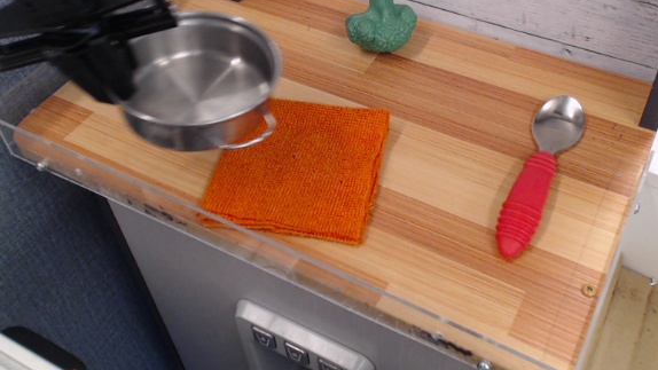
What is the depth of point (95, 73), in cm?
38.7
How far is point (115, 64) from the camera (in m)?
0.374
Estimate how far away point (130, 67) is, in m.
0.379
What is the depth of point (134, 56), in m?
0.404
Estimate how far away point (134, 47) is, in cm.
39.9
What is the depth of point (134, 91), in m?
0.395
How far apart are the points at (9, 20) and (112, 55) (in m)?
0.053
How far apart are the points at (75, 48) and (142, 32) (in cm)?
3.6
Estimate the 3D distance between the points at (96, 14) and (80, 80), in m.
0.048
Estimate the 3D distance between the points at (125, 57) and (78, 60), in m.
0.024
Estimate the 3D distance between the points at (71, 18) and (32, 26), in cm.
2.1
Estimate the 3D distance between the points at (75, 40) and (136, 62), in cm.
4.5
